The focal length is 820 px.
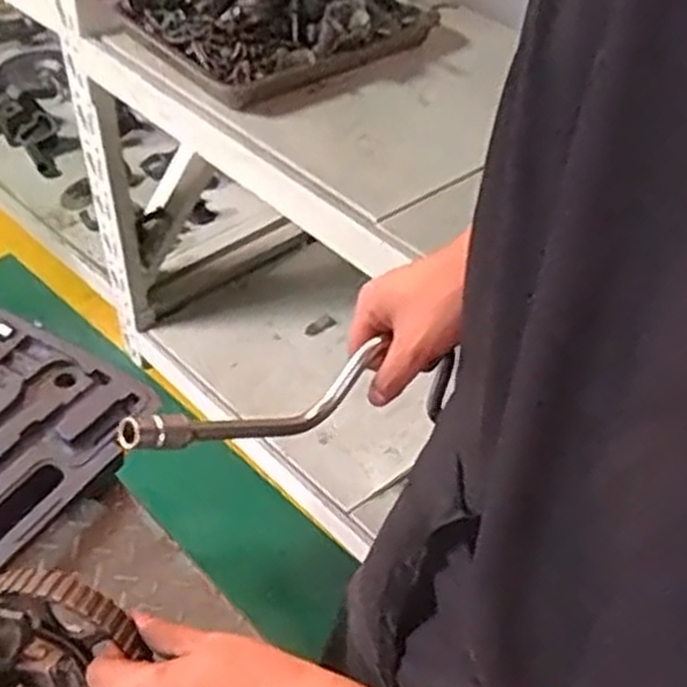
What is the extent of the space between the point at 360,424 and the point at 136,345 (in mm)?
562

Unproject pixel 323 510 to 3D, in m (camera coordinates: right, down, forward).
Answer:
(-0.039, 0.326, 1.566)

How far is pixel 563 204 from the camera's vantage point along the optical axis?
28.7 centimetres

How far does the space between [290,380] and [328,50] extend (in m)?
0.719

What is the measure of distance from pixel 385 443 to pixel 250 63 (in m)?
0.730

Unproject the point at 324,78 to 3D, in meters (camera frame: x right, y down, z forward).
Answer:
(-0.030, -0.400, 1.361)

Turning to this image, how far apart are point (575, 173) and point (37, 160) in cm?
224.5

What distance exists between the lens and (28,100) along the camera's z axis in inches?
92.19

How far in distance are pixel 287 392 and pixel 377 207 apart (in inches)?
29.43

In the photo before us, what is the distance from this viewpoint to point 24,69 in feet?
8.373

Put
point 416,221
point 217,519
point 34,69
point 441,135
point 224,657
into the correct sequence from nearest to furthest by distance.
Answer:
point 224,657, point 416,221, point 441,135, point 217,519, point 34,69

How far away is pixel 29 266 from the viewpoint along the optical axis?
2148 mm

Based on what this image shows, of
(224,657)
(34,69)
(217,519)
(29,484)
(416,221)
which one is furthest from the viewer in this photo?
(34,69)

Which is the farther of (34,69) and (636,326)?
(34,69)

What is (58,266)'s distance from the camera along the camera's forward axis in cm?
213.0

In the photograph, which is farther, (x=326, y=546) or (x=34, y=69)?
(x=34, y=69)

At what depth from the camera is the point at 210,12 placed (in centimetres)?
134.0

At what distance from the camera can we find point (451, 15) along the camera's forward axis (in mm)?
1517

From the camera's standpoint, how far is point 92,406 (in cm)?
86.8

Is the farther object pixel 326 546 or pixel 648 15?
pixel 326 546

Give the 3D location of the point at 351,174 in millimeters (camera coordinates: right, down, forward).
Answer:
(10, -222, 1172)

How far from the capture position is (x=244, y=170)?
4.082 ft

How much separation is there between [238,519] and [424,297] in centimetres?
111.3
